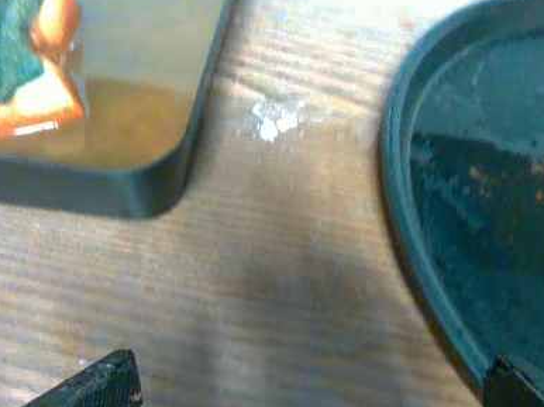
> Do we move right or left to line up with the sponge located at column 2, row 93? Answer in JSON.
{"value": "left"}
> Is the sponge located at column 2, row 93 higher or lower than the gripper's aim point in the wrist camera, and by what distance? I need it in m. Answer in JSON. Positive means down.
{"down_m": -0.034}
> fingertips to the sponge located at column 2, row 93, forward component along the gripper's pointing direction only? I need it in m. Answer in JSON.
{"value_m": 0.125}
